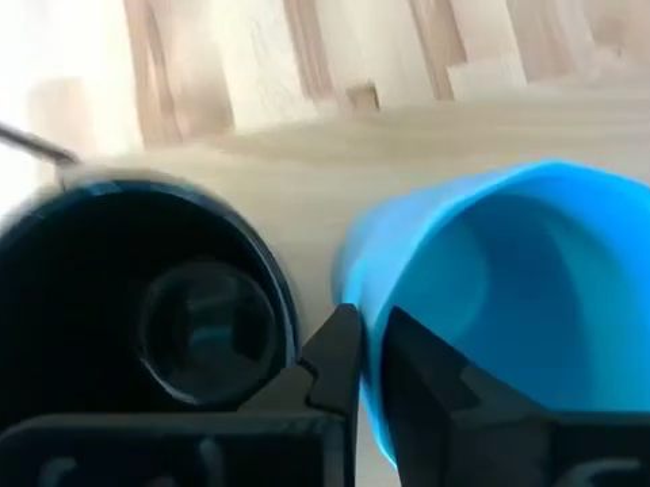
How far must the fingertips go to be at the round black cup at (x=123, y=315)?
13.6 cm
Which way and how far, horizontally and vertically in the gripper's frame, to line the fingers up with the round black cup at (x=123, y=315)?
left: 10.3 cm, down: 4.1 cm
